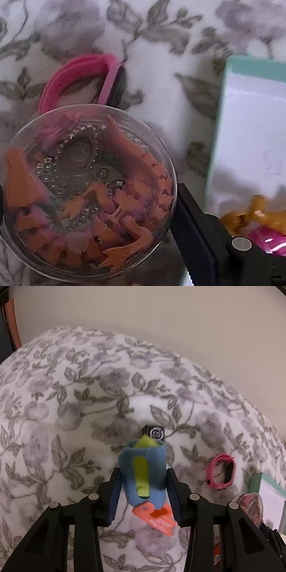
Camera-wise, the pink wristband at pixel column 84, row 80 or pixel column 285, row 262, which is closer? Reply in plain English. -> Comparing how far the pink wristband at pixel column 84, row 80 and pixel column 285, row 262 are from the camera, the nearer is pixel column 285, row 262.
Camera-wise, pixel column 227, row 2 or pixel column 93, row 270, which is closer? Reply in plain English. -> Comparing how far pixel column 227, row 2 and pixel column 93, row 270 are from the camera, the nearer is pixel column 93, row 270.
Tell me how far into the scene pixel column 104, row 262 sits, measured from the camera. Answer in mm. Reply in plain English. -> Pixel column 104, row 262 sits 90 mm from the camera.
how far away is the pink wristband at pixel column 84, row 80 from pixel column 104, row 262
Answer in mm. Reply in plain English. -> The vector from pixel column 104, row 262 to the pink wristband at pixel column 84, row 80 has a length of 140 mm.
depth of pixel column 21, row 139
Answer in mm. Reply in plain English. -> Along the camera's viewing axis, pixel column 21, row 139 is 108 mm out.
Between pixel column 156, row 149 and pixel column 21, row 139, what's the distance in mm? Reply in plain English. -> The estimated distance from pixel column 21, row 139 to pixel column 156, row 149 is 53 mm.
